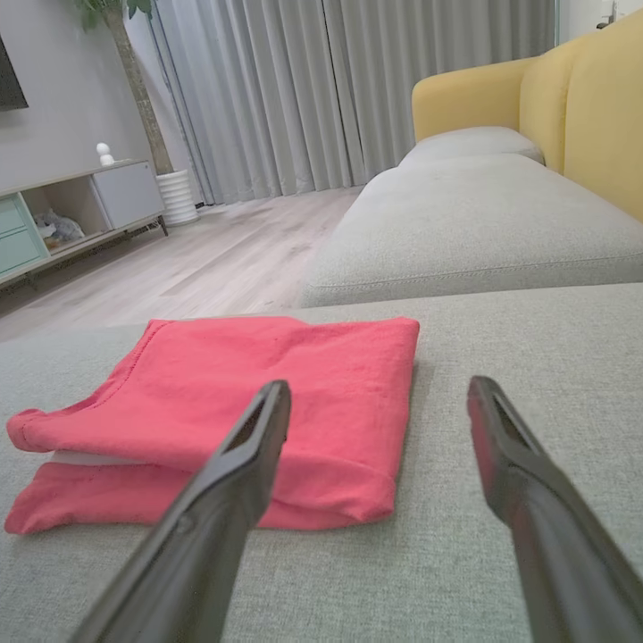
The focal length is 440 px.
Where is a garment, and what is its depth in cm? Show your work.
Pixel: (160, 413)
Endpoints: (7, 426), (406, 421)
Apparent size = sqrt((406 - 7)^2 + (426 - 421)^2) = 399 px
Physical size: about 21.5 cm
Distance = focal length * physical size / apparent size = 440 * 21.5 / 399 = 23.7 cm
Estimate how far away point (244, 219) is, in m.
3.011
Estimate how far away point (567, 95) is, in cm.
134.9
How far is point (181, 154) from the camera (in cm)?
363.3
